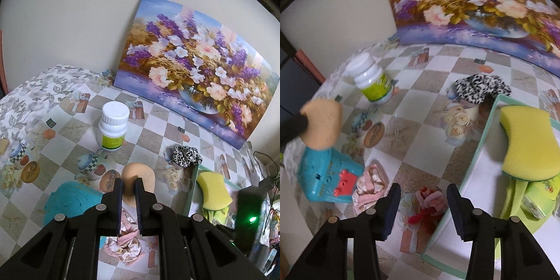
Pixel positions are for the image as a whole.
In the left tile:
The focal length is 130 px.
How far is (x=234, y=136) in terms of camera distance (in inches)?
17.48

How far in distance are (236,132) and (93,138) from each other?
52.1 cm

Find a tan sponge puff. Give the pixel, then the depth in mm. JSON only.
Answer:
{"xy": [147, 175], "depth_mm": 130}

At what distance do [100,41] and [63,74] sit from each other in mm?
216

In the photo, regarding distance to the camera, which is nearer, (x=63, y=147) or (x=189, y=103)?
(x=63, y=147)

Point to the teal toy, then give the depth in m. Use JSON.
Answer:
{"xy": [71, 200], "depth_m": 0.129}

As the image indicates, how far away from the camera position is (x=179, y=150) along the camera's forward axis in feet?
1.092

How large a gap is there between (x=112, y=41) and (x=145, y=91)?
25.9 centimetres

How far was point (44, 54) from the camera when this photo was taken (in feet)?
1.619

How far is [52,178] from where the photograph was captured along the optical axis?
0.211m

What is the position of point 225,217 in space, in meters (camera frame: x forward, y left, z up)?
(0.226, -0.211, -0.177)

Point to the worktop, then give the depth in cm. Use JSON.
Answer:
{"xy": [148, 138], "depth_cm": 34.9}

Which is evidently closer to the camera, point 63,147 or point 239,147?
point 63,147

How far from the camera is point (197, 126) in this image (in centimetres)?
45.5

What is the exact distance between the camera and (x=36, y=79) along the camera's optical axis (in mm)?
397

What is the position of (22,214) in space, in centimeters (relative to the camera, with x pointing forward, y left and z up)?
(14.2, 21.6, -13.7)

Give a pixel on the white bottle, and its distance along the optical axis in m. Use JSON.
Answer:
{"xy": [114, 127], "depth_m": 0.234}

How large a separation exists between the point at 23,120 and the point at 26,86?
22.5 centimetres

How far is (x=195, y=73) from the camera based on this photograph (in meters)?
0.375

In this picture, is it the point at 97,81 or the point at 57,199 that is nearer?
the point at 57,199

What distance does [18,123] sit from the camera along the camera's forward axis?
0.254 meters
